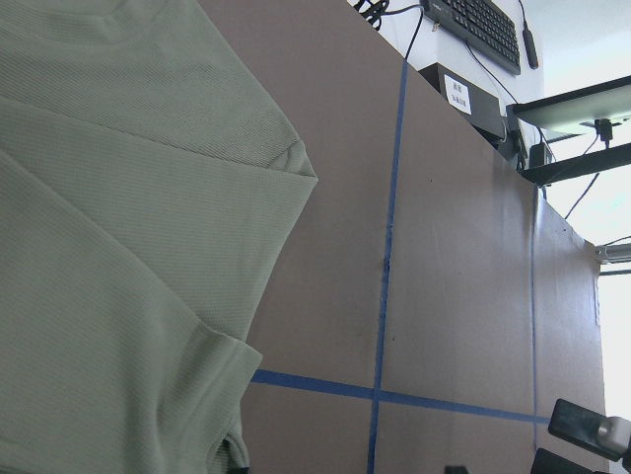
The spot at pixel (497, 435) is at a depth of 0.606 m.
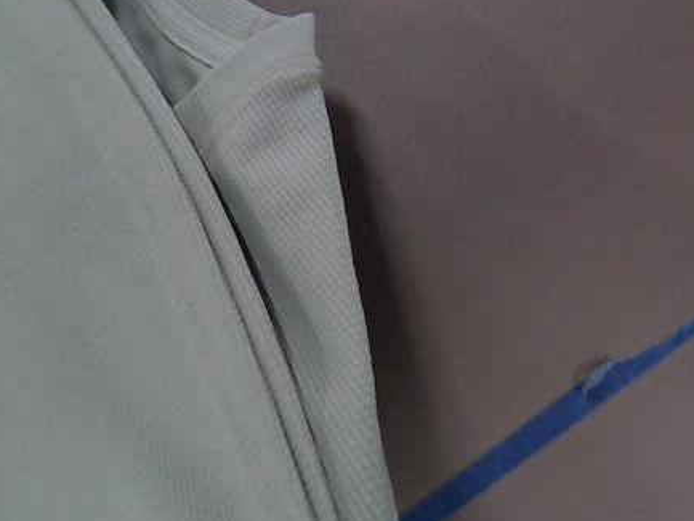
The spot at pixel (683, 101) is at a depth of 0.249 m.
